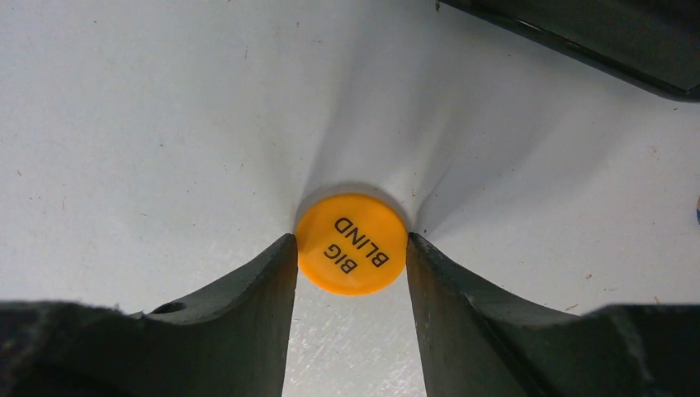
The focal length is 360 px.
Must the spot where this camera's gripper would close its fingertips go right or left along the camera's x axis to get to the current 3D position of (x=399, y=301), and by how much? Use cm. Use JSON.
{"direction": "right", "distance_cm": 2.2}

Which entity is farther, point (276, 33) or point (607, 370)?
point (276, 33)

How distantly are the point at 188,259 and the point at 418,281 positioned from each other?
10.5 centimetres

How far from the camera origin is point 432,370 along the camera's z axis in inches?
3.90

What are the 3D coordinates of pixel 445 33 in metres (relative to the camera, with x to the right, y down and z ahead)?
(0.031, -0.056, 0.119)

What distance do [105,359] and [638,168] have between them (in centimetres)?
16.9

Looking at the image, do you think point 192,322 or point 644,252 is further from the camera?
point 644,252

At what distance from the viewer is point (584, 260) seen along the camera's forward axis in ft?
0.50

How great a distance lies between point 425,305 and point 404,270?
52 millimetres

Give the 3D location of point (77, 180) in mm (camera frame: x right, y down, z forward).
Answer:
(-115, -8, 146)

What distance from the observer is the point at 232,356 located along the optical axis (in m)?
0.07

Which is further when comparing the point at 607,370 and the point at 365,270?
the point at 365,270

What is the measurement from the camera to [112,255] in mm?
160

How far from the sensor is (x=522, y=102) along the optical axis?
0.416 ft

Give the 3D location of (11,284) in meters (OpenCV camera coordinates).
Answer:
(-0.165, 0.040, 0.169)

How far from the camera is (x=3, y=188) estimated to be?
5.85 inches

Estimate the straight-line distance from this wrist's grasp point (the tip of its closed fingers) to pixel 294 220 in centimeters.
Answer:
2.6

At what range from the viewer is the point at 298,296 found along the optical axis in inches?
6.52

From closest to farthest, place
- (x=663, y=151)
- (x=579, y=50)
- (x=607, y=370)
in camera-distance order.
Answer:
(x=607, y=370) → (x=579, y=50) → (x=663, y=151)

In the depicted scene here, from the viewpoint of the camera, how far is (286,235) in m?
0.14

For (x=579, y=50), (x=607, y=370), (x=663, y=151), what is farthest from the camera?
(x=663, y=151)

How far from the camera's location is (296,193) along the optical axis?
0.474ft

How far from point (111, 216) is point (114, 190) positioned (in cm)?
1.3

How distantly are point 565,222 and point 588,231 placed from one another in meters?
0.01

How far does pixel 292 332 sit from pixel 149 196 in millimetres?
91

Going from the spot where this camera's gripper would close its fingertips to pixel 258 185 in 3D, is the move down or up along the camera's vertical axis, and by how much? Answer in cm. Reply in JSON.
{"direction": "up", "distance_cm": 2.3}

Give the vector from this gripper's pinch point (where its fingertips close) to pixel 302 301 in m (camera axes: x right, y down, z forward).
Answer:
(-0.023, 0.030, 0.017)
